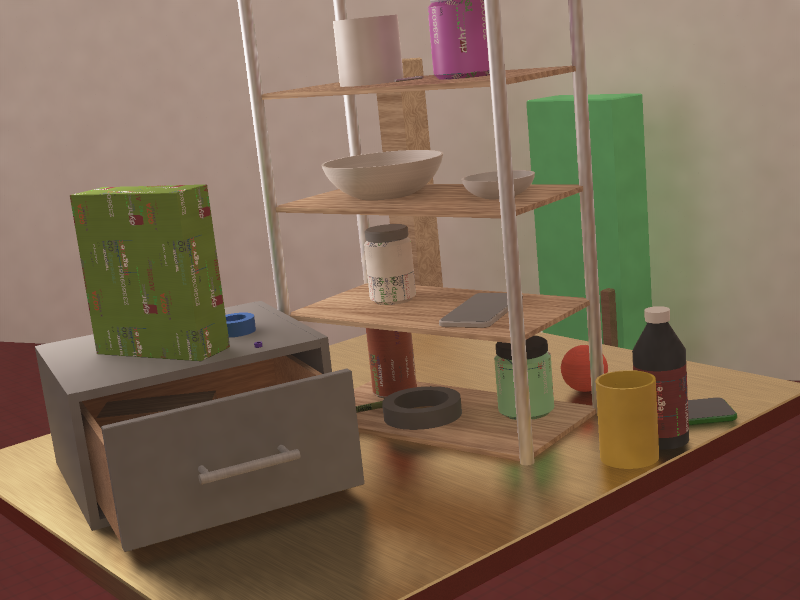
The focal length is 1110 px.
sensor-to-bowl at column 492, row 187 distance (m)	1.36
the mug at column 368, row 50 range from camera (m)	1.42
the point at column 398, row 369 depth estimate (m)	1.60
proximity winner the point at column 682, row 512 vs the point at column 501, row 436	point at column 501, row 436
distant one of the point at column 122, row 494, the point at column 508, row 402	point at column 508, row 402
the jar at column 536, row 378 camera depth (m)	1.46
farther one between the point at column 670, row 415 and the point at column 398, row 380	point at column 398, row 380
